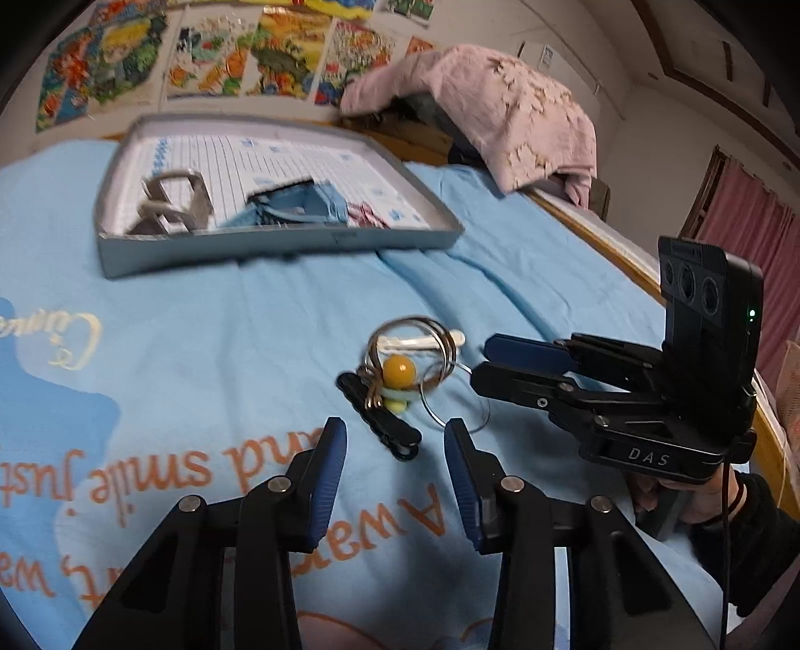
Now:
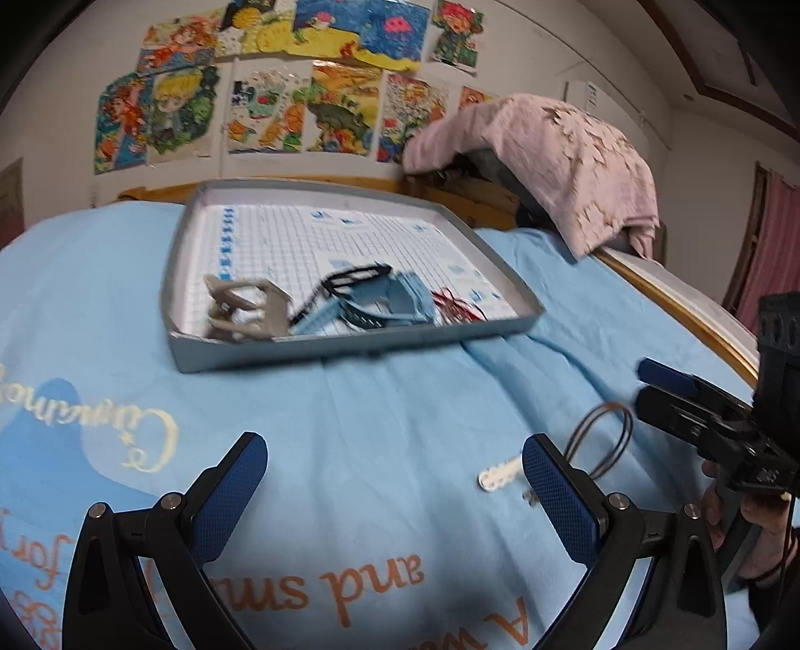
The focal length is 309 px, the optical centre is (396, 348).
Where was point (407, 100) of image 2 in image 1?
[353, 47]
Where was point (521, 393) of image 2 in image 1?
[433, 295]
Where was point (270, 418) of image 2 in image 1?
[185, 309]
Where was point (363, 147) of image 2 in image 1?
[302, 90]
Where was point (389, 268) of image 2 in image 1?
[308, 182]
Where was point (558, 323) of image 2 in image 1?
[478, 245]
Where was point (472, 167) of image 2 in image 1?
[409, 110]
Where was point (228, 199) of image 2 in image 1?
[163, 132]
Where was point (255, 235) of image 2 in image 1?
[185, 160]
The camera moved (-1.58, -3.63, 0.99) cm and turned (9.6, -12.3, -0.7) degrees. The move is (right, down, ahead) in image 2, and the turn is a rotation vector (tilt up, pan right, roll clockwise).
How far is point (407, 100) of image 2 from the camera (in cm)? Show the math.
Same point in image 1: (353, 47)
Lens distortion: too large to triangulate
Estimated depth: about 86.7 cm
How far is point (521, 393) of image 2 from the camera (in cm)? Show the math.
Same point in image 1: (433, 295)
Lens distortion: too large to triangulate
Estimated depth: about 22.1 cm
